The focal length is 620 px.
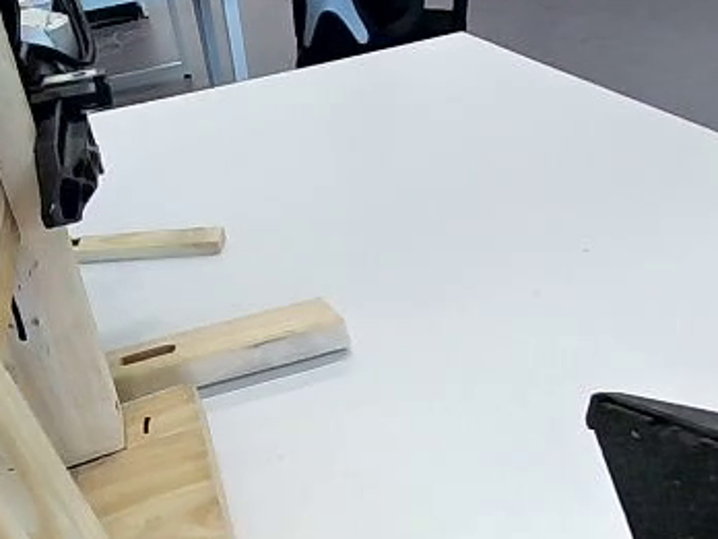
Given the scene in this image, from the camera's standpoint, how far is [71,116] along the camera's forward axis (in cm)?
24.1

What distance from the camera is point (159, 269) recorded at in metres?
0.477

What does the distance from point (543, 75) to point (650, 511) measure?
0.727 metres

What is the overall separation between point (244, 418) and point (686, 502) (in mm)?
274

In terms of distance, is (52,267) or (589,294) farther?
(589,294)

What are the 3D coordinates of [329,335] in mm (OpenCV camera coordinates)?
(-16, 37, 353)

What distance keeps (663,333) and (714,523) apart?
12.70 inches

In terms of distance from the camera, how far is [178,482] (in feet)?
0.837

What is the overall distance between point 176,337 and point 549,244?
0.863 ft

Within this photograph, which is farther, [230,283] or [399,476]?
[230,283]

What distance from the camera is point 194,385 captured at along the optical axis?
1.104 ft

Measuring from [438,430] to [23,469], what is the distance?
0.711 ft

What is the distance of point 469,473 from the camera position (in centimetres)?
28.9

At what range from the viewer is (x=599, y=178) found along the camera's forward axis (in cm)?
53.6

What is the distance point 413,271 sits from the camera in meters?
0.445

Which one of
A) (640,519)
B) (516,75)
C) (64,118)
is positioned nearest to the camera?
(640,519)

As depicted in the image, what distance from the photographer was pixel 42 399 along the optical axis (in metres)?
0.253

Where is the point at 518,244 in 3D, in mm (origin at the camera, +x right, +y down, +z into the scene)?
(109, -15, 464)

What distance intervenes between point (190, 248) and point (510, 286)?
0.236 metres

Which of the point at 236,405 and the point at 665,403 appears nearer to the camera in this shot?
the point at 665,403

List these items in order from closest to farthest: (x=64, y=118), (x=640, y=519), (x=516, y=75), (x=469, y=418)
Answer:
(x=640, y=519) < (x=64, y=118) < (x=469, y=418) < (x=516, y=75)

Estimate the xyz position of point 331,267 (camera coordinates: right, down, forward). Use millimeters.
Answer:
(-20, -1, 457)

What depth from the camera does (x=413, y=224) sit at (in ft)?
1.644
